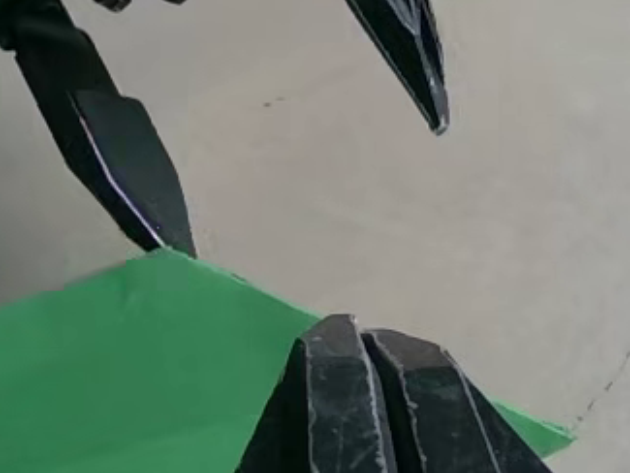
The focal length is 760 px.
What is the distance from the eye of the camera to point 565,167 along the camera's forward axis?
22.7cm

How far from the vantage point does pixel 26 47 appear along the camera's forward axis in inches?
6.62

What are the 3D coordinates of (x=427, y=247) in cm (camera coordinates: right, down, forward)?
(3.1, 0.3, 21.3)

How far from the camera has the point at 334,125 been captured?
0.257 metres

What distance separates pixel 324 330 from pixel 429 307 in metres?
0.116

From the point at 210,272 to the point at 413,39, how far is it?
6.3 cm

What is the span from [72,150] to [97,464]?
0.219 feet

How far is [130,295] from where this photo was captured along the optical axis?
150 mm

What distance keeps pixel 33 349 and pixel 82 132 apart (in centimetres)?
4.7

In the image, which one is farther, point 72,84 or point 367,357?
point 72,84

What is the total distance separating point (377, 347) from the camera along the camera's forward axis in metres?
0.085

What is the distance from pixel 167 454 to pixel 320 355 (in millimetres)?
89

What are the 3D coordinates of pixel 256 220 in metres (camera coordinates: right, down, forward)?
(-0.018, -0.005, 0.233)

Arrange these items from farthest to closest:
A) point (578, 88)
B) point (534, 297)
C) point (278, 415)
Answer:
point (578, 88) → point (534, 297) → point (278, 415)

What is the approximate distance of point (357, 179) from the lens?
237 millimetres

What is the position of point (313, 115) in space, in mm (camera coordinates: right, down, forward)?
(-1, -41, 263)

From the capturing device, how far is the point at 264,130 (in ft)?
0.856

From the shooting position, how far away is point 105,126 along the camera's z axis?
0.551 ft

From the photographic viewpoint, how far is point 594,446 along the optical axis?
16.6 cm

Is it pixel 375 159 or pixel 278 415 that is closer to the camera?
pixel 278 415

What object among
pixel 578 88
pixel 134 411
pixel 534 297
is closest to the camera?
pixel 134 411

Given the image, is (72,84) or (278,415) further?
(72,84)

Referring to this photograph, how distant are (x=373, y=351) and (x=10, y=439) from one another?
101 millimetres
